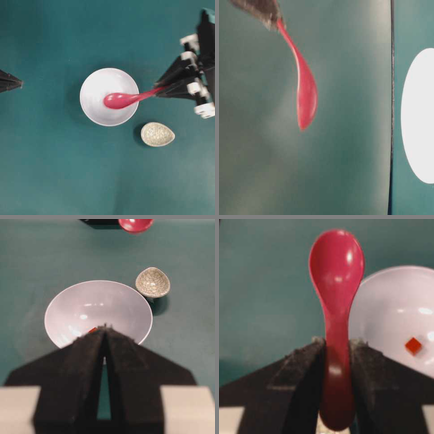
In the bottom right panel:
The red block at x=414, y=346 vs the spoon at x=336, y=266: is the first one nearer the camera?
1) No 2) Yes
1)
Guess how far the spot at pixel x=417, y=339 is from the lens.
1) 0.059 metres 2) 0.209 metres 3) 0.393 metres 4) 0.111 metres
3)
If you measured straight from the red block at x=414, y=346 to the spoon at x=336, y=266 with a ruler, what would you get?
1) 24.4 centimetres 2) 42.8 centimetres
1)
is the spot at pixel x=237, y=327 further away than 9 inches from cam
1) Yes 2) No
1)
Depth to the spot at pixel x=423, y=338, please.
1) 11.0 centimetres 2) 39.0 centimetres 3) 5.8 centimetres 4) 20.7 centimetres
2)
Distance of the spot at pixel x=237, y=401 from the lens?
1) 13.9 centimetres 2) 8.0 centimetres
2)
